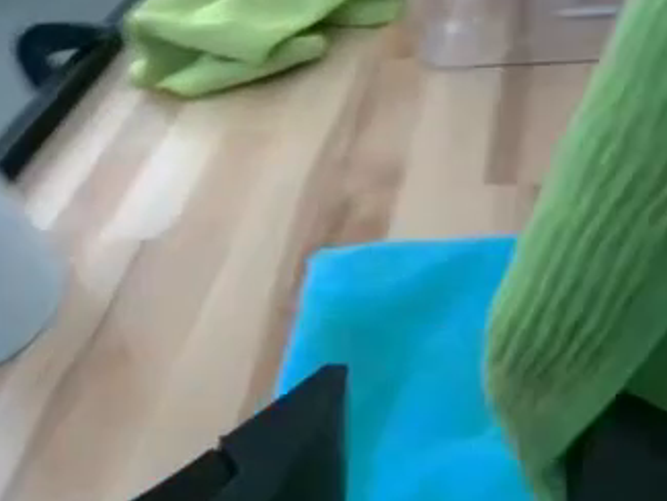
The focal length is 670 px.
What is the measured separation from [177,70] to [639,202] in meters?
0.47

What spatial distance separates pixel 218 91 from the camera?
48.6 cm

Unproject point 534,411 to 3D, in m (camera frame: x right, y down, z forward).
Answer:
(0.028, 0.023, 0.090)

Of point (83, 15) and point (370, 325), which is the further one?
point (83, 15)

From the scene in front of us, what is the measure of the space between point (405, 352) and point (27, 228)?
0.698ft

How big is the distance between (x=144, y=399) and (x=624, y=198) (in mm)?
277

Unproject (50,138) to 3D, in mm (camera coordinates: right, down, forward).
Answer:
(-201, -79, 496)

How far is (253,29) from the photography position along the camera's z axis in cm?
46.5

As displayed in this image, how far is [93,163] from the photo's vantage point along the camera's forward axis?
0.46 meters

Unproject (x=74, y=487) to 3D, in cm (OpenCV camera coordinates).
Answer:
(-11.0, 10.2, 28.9)

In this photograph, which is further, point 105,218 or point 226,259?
point 105,218

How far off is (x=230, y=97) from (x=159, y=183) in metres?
0.09

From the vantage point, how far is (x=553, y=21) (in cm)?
43.3

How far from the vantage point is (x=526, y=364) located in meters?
0.09

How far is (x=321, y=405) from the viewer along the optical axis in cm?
8.9

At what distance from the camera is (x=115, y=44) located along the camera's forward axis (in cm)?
55.6

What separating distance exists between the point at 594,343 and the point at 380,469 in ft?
0.59

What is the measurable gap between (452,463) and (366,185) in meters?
0.18

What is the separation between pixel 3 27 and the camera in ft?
9.36

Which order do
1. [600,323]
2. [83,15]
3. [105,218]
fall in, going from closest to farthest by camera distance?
[600,323], [105,218], [83,15]

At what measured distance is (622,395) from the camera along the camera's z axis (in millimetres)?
87

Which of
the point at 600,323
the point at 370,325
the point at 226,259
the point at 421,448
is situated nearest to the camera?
the point at 600,323
